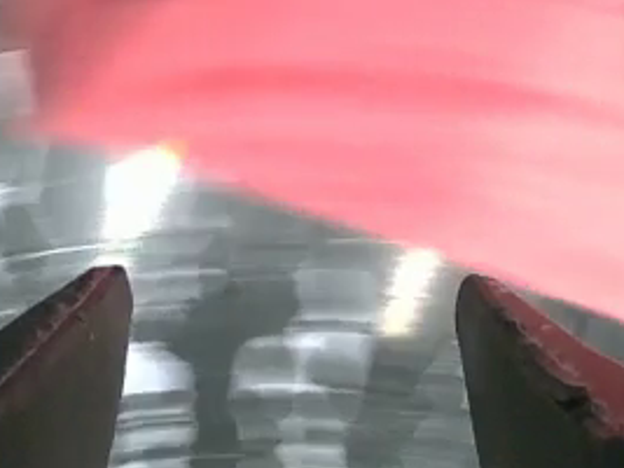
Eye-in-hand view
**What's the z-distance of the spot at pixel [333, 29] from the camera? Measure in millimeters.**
234 millimeters

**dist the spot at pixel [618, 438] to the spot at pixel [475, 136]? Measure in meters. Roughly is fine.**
0.18 meters

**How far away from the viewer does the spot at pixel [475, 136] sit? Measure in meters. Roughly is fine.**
0.26 meters

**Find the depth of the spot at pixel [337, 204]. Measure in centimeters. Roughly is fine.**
26 centimeters

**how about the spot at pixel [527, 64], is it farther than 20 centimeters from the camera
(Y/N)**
Y

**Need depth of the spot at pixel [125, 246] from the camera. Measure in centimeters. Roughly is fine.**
25 centimeters

